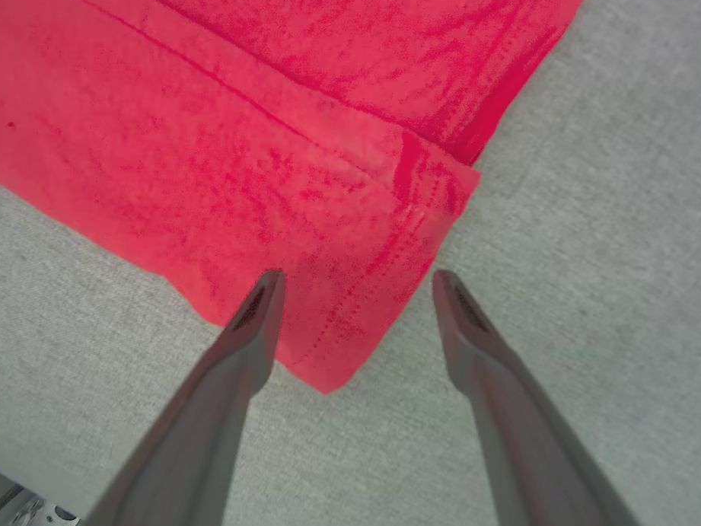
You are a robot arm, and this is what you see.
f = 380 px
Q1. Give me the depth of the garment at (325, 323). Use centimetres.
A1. It's roughly 13.3 centimetres from the lens.

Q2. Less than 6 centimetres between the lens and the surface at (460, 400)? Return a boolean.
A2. False

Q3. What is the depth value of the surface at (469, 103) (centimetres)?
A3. I'd estimate 11.5 centimetres.

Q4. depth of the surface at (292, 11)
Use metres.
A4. 0.113 metres from the camera.

